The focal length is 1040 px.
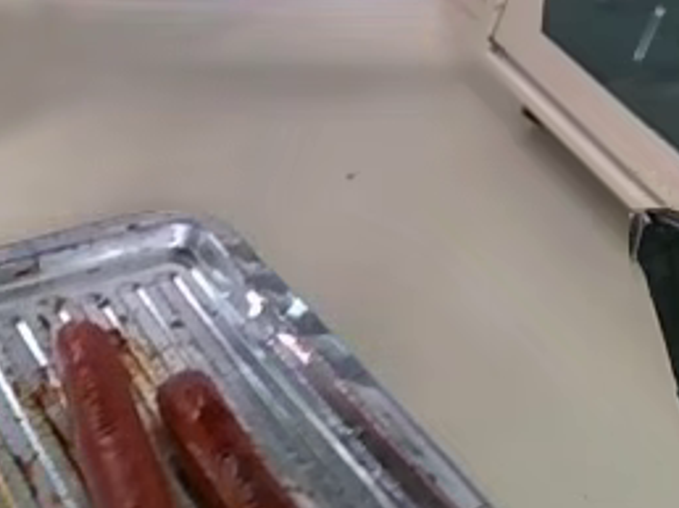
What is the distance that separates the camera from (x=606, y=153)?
1.247 ft

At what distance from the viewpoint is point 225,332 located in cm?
30.6

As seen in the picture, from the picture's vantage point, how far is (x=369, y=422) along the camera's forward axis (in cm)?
28.6

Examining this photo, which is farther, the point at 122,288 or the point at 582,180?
the point at 582,180

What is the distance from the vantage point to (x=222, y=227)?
33.3cm

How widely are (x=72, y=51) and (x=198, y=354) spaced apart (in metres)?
0.187

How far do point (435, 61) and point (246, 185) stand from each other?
147 millimetres

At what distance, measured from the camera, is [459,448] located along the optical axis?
11.66 inches

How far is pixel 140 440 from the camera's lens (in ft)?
0.829

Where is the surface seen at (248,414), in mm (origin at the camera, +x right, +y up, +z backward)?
(-25, -43, -282)

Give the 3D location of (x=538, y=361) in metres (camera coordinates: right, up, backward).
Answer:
(0.061, -0.033, -0.333)

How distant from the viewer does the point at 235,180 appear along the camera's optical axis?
1.244ft

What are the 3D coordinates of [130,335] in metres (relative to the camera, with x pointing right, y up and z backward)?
(-0.060, -0.023, -0.295)

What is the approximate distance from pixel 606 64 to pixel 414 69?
0.358 ft

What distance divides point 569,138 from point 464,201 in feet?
0.146

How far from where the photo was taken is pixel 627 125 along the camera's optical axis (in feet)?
1.222

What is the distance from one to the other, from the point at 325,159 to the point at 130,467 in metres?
0.185

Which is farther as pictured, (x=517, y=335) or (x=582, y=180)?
(x=582, y=180)

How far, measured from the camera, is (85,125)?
0.387 m

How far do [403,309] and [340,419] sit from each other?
2.42 inches
